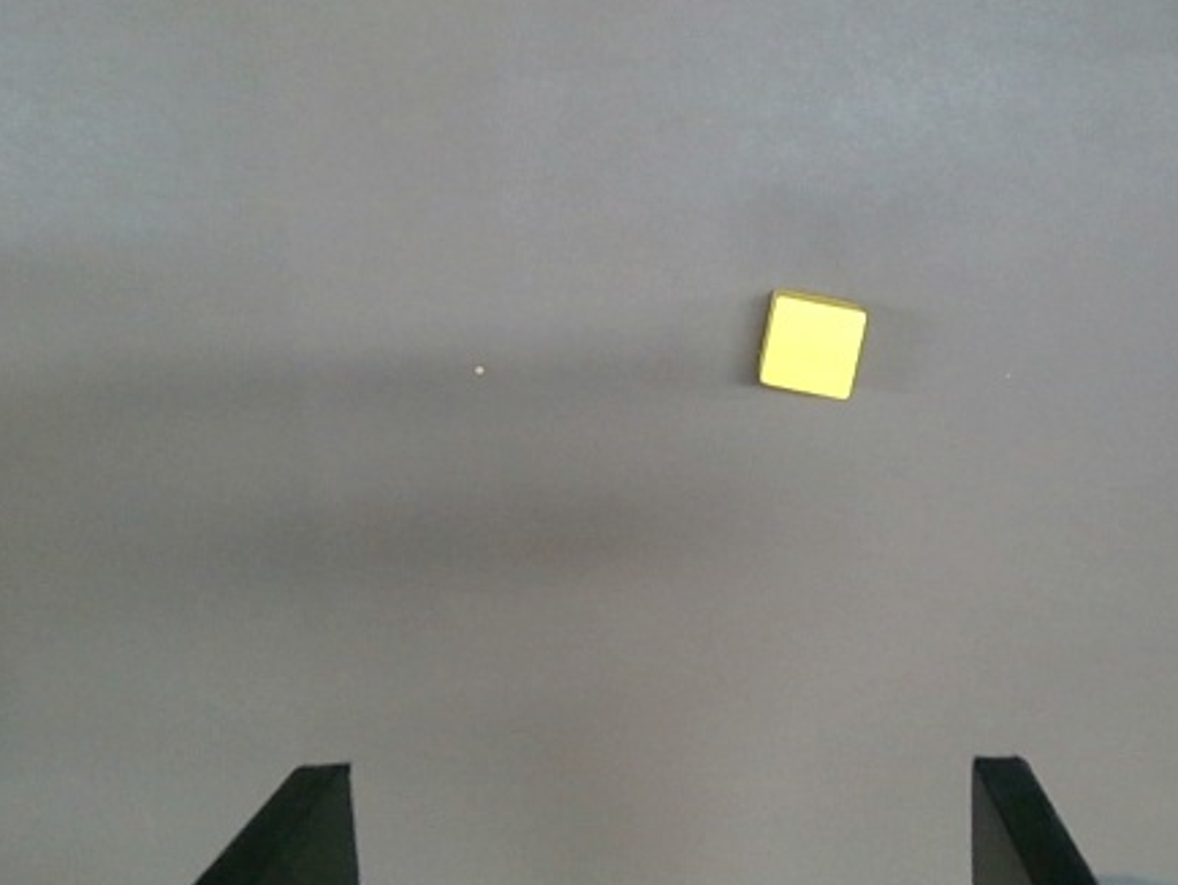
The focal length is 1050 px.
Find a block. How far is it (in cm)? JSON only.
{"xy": [810, 348], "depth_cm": 56.9}
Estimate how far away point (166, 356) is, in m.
0.62
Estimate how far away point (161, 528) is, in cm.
64.4
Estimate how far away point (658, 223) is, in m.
0.61
